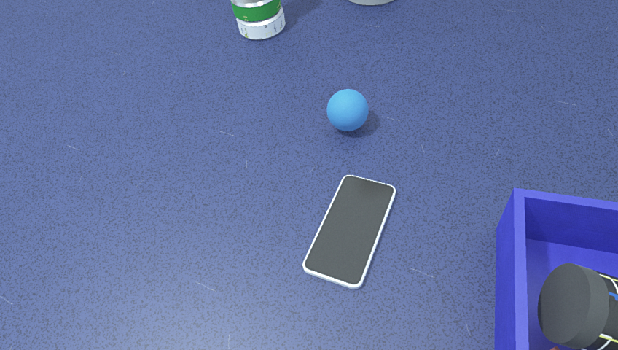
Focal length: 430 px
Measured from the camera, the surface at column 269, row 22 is 73.7 centimetres away.
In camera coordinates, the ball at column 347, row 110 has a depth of 55.4 centimetres.
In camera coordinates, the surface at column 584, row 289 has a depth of 33.5 centimetres.
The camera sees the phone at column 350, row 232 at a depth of 48.5 centimetres.
